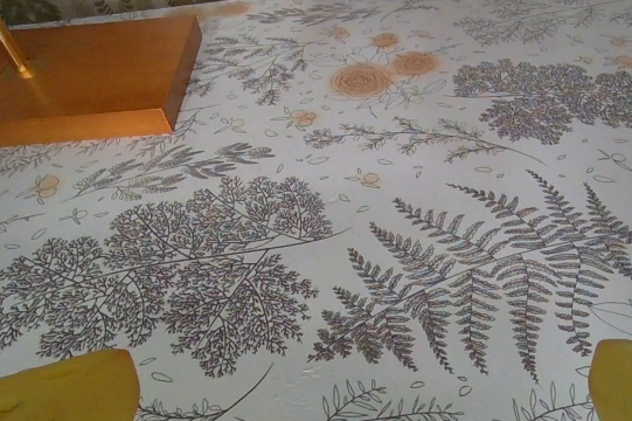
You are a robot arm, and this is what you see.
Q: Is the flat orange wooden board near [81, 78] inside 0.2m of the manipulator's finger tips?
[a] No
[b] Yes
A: [a]
